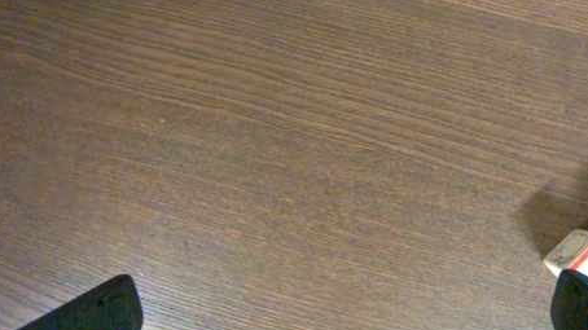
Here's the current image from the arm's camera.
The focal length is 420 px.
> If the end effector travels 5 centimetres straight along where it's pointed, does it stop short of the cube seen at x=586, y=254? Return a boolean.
true
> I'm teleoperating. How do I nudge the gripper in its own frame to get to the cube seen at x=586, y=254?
13 centimetres to the right / 8 centimetres down / 11 centimetres forward
